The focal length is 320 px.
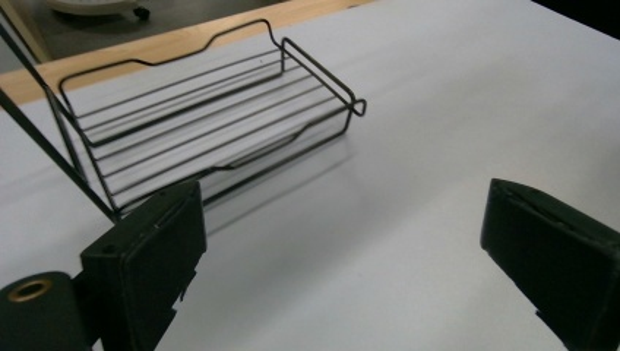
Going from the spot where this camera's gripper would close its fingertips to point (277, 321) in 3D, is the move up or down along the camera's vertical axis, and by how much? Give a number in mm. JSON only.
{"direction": "down", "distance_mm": 83}

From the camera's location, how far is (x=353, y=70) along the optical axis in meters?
0.36

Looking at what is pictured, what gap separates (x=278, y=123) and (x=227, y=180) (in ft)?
0.26

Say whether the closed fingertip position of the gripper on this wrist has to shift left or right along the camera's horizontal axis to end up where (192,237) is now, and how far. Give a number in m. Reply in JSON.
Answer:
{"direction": "left", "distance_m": 0.040}

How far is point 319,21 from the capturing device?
1.409 feet

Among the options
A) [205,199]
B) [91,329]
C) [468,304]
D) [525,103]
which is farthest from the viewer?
[525,103]

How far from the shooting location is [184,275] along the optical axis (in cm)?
7.8

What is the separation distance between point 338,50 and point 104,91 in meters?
0.26

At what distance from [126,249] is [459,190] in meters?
0.27

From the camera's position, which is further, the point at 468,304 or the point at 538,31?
the point at 538,31

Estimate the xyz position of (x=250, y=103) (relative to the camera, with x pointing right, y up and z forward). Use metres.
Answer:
(-0.060, 0.073, 0.318)

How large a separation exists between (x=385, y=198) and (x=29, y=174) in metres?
0.28

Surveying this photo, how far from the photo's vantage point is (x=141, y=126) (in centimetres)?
28.8

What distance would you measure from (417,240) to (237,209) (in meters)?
0.14

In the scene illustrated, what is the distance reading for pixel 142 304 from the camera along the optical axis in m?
0.06

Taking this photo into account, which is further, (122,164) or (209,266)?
(122,164)

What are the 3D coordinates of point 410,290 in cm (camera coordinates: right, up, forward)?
(6.8, -7.8, 21.5)

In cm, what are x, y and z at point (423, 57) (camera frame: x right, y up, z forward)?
(14.0, 14.7, 39.3)

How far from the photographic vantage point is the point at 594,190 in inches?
11.01

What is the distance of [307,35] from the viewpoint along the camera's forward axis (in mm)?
405

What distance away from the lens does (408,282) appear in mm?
218

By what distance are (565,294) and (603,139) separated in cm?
35.9

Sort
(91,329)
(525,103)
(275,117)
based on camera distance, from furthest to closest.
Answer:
(525,103) > (275,117) > (91,329)

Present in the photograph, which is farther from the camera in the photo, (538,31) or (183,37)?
(538,31)

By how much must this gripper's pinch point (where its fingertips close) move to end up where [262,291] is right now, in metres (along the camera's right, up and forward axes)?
(-0.041, -0.069, 0.094)

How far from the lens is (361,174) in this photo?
0.27 m

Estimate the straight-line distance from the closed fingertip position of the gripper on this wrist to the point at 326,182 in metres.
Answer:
0.15
